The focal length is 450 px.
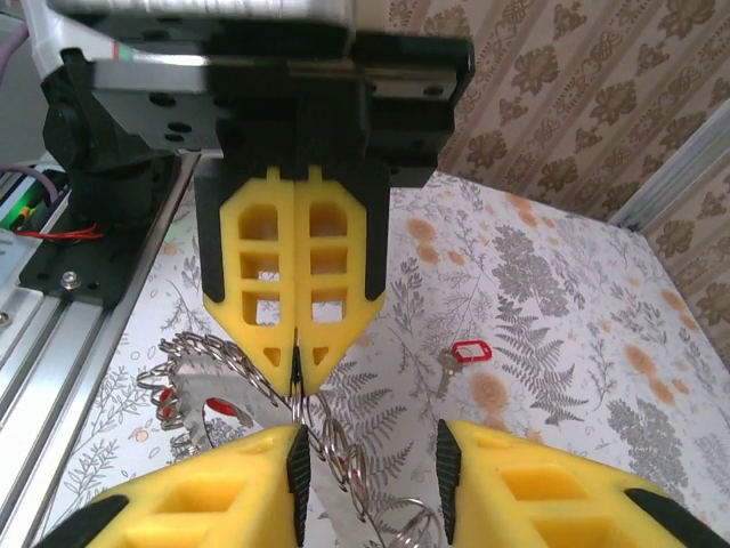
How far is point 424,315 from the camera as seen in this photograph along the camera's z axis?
0.458 metres

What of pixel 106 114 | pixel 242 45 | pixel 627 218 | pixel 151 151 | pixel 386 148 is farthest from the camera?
pixel 627 218

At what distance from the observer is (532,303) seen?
20.92 inches

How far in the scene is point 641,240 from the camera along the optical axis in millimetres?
745

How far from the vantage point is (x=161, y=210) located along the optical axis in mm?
429

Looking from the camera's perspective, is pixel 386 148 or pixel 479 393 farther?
pixel 479 393

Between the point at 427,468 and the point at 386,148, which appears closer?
the point at 386,148

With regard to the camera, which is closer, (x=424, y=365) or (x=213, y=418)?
(x=213, y=418)

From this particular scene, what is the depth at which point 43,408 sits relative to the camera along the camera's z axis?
288 millimetres

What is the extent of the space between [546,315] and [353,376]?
0.882ft

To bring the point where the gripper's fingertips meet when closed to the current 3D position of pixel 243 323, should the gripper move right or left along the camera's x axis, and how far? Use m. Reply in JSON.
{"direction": "left", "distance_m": 0.036}

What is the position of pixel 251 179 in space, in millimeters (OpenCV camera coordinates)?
(-31, -25, 117)

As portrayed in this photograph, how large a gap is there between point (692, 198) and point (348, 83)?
0.825 metres

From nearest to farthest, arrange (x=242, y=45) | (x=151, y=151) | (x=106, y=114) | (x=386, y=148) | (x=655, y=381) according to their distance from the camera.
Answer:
1. (x=242, y=45)
2. (x=386, y=148)
3. (x=106, y=114)
4. (x=151, y=151)
5. (x=655, y=381)

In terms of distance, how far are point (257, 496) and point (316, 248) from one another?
2.76 inches

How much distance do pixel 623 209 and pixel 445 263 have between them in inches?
19.13

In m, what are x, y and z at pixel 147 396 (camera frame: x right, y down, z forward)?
(-0.157, 0.087, 0.314)

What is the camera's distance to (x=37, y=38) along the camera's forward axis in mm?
284

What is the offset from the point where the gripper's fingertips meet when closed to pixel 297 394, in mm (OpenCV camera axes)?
(-22, 0, 38)

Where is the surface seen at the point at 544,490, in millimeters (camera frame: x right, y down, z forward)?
(29, 36, 73)

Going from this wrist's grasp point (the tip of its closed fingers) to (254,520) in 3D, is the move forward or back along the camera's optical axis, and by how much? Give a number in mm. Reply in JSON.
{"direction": "back", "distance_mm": 34}

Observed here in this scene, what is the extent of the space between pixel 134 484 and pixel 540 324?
0.502 metres

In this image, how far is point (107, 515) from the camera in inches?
2.38

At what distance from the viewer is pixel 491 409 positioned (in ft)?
1.341

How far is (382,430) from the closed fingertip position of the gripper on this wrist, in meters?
0.281

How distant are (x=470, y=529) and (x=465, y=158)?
72.0cm

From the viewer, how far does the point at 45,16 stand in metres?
0.277
